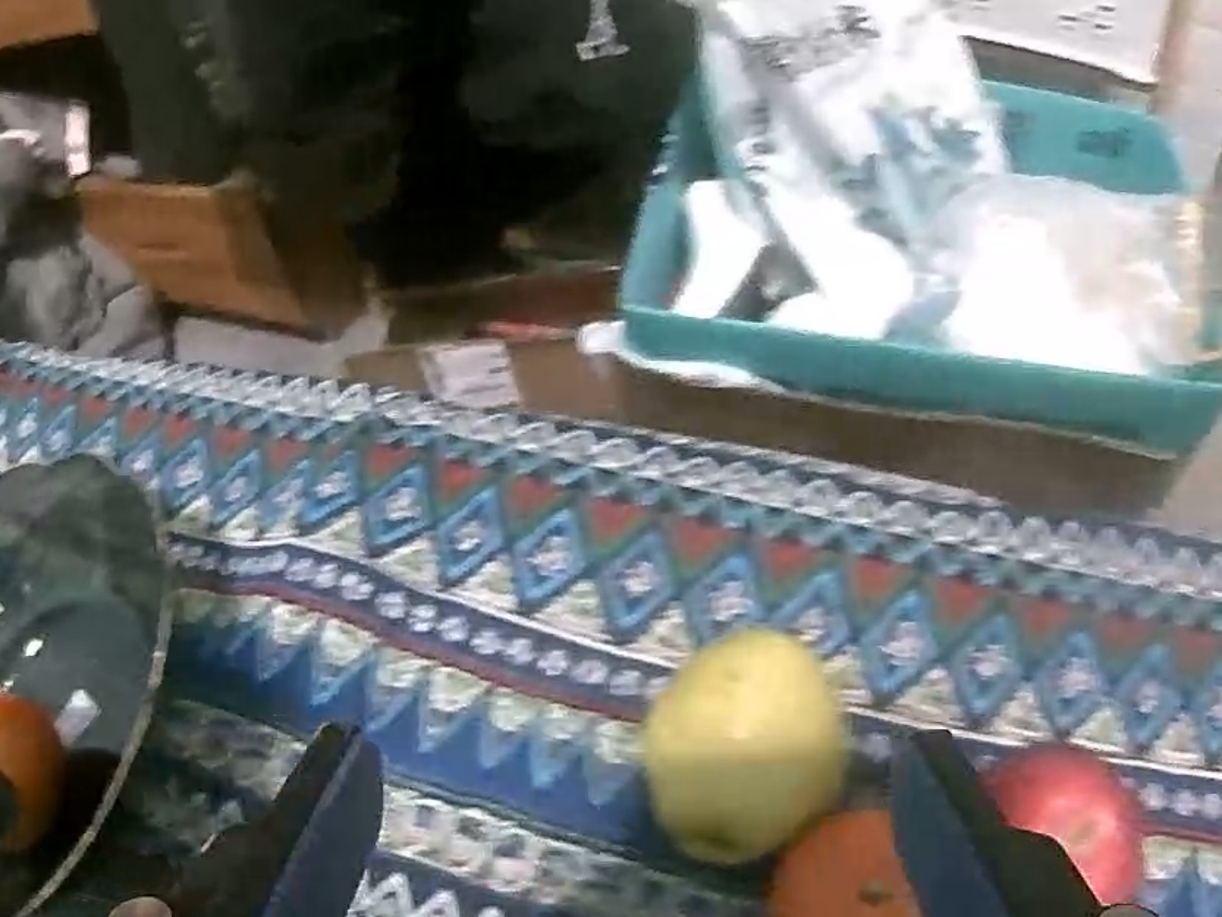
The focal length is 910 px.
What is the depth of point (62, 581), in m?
0.384
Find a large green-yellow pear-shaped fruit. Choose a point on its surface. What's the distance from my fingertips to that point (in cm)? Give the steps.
Where the fingertips would meet: at (639, 764), depth ~ 12.9 cm
Large green-yellow pear-shaped fruit: at (740, 747), depth ~ 27.7 cm
Forward = object depth - fingertip depth = 27.7 - 12.9 = 14.8 cm
Right of the fingertips ~ 3.3 cm
Down from the fingertips ~ 3.6 cm
Distance = sqrt(forward**2 + right**2 + down**2) = sqrt(14.8**2 + 3.3**2 + 3.6**2) = 15.6 cm
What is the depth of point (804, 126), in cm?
47.5
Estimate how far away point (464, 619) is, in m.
0.361
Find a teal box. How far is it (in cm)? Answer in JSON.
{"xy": [1056, 131], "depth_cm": 56.6}
